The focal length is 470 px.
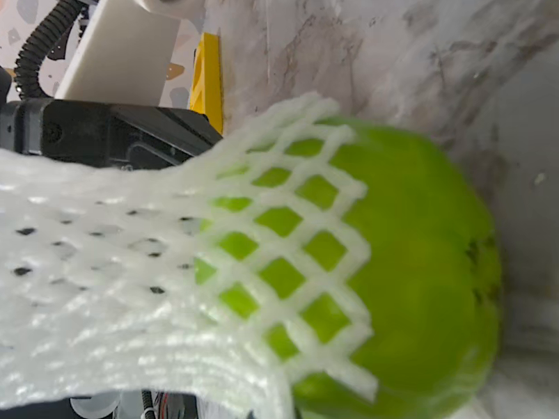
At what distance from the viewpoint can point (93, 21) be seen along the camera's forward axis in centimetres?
17.6

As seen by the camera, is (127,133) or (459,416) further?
(127,133)

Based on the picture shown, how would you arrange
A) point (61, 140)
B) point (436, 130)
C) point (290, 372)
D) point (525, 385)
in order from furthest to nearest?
point (61, 140)
point (436, 130)
point (525, 385)
point (290, 372)

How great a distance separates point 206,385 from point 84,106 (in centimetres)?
11.3

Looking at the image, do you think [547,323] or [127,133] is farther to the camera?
[127,133]

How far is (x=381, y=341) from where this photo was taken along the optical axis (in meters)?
0.09

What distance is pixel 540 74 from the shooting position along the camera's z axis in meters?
0.11

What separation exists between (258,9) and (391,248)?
0.29 meters

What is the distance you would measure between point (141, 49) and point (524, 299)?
163mm

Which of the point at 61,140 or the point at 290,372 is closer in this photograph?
the point at 290,372

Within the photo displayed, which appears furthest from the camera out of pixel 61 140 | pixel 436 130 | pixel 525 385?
pixel 61 140

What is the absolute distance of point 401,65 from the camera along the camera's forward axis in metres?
0.17

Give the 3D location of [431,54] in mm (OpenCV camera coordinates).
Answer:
(50, -48, 152)

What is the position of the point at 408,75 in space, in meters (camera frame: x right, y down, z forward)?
(0.046, -0.045, 0.163)

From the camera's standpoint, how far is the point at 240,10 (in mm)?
392

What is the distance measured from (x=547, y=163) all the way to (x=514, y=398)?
0.05m

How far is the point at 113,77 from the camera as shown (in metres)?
0.19

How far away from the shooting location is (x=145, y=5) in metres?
0.17

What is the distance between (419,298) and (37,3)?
2.098 feet

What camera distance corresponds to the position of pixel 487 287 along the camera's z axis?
10.9cm

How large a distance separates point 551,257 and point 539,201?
0.040 ft

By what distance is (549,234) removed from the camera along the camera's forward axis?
0.356 feet

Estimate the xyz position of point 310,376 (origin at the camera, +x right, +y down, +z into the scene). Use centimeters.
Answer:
(0.6, 2.9, 9.1)
